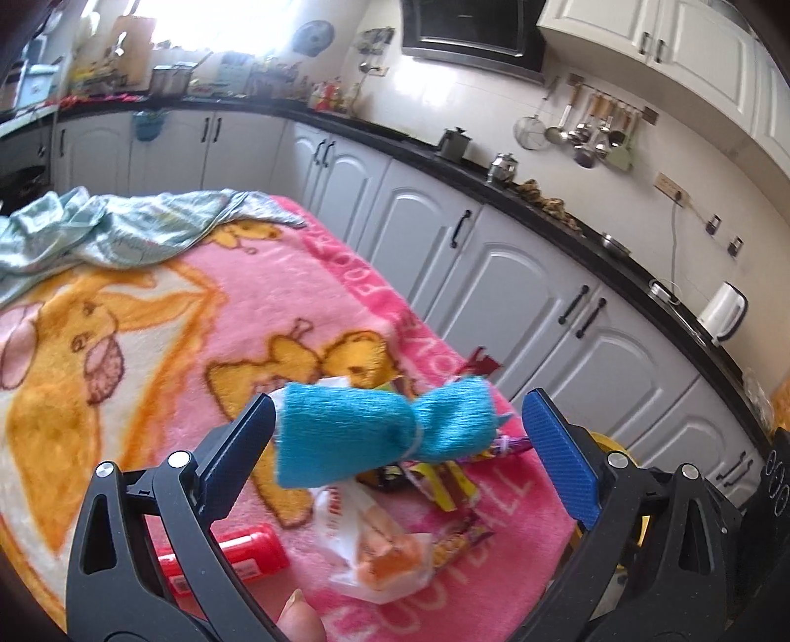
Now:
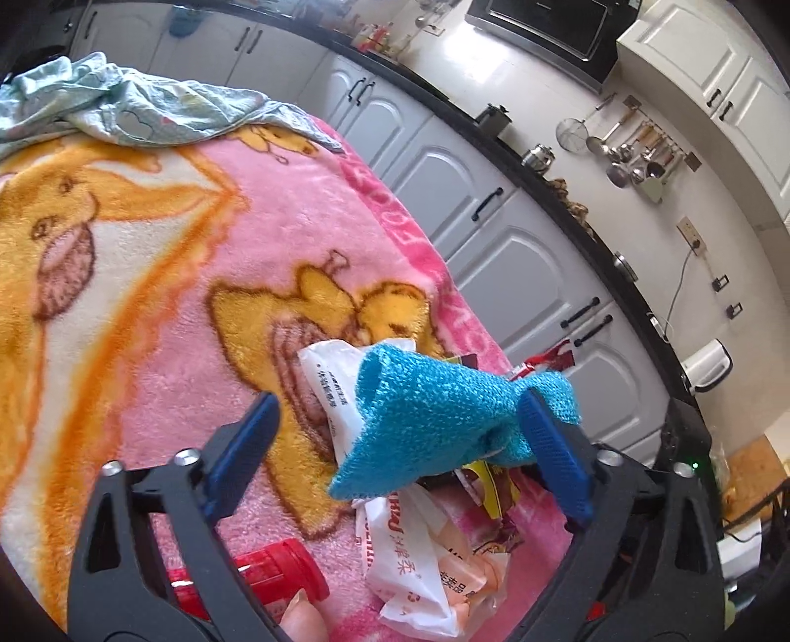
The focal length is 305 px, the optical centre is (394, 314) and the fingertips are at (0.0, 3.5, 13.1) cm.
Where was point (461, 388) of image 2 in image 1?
[343, 403]
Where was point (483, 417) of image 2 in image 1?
[363, 421]
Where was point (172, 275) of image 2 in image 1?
[178, 362]
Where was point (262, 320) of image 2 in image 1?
[245, 383]
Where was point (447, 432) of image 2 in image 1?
[335, 434]
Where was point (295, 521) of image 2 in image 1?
[274, 516]
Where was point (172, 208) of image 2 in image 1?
[170, 313]
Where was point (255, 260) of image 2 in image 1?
[236, 340]
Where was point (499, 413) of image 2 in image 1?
[377, 417]
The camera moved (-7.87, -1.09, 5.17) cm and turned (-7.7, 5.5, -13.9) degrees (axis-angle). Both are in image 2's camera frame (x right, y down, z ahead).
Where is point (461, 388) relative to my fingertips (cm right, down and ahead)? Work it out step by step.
In image 1: (343, 403)
Lens distortion: small
With the camera's turn undone = (343, 403) rotated by (7.7, -5.5, 13.9) degrees = (299, 344)
Disparity in x = 299 - 461 = -162 px
Pixels from centre = 299 - 394 = -95 px
Depth = (focal length · move right - pixels from centre · move ahead) / disparity = (305 · (-7.87) - (-95) · 5.17) / (-162) = (-2400.35 - (-491.15)) / (-162) = -1909.2 / (-162) = 11.8 cm
Right of the camera ≈ 2.7 cm
Down from the camera ≈ 3.0 cm
Offset = (right, down, depth) - fingertips = (2.7, 3.0, 11.8) - (0.0, 3.5, 13.1) = (2.7, -0.5, -1.3) cm
Between the fingers? maybe
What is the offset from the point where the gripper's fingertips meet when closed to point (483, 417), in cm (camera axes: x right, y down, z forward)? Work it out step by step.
In image 1: (363, 421)
Lens distortion: small
With the camera's turn undone = (363, 421) rotated by (7.7, -5.5, 13.9) degrees = (315, 365)
Disparity in x = 315 - 483 = -168 px
Pixels from centre = 315 - 394 = -79 px
Depth = (focal length · move right - pixels from centre · move ahead) / disparity = (305 · (-7.87) - (-79) · 5.17) / (-168) = (-2400.35 - (-408.43)) / (-168) = -1991.92 / (-168) = 11.9 cm
Right of the camera ≈ 3.7 cm
Down from the camera ≈ 4.3 cm
Offset = (right, down, depth) - fingertips = (3.7, 4.3, 11.9) - (0.0, 3.5, 13.1) = (3.7, 0.8, -1.2) cm
Between the fingers? maybe
